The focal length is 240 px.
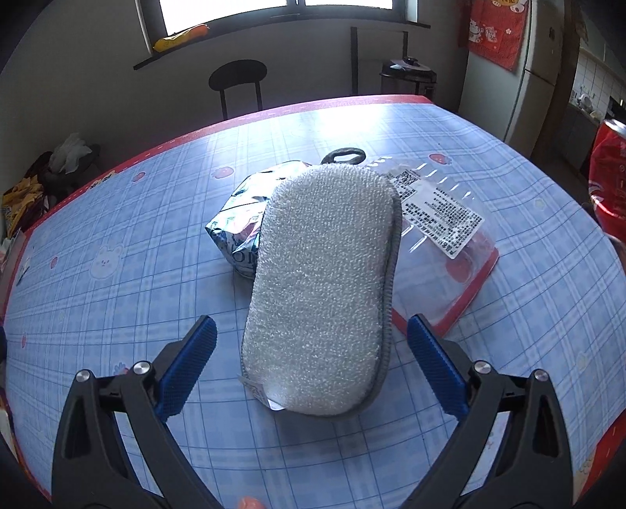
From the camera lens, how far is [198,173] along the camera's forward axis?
0.277 meters

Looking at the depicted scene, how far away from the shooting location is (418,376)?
130mm

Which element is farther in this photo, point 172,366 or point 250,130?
point 250,130

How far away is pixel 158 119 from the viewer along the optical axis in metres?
0.837

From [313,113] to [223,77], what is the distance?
70.3 cm

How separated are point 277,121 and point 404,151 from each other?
20.2 centimetres

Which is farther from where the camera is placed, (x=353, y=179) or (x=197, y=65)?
(x=197, y=65)

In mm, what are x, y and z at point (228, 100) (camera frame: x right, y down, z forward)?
(-405, -731, 933)

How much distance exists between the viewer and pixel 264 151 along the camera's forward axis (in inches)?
11.33

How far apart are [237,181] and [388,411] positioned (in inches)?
10.22

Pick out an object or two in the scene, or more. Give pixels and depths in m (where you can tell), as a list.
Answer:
- printed label (442, 219): 0.140 m
- crumpled foil snack wrapper (238, 223): 0.184 m
- can (608, 172)
- blue checked cloth (117, 243): 0.224 m
- white-grey scrubbing sponge (324, 282): 0.121 m

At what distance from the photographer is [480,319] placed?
14.4cm

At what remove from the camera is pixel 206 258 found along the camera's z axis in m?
0.198

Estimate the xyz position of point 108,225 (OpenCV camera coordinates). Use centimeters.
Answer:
(-28.8, -4.0, 24.8)

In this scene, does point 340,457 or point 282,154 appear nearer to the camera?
point 340,457

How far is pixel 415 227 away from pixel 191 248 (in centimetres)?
18.9

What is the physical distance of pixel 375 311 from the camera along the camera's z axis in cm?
11.1

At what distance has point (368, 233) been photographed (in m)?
0.122
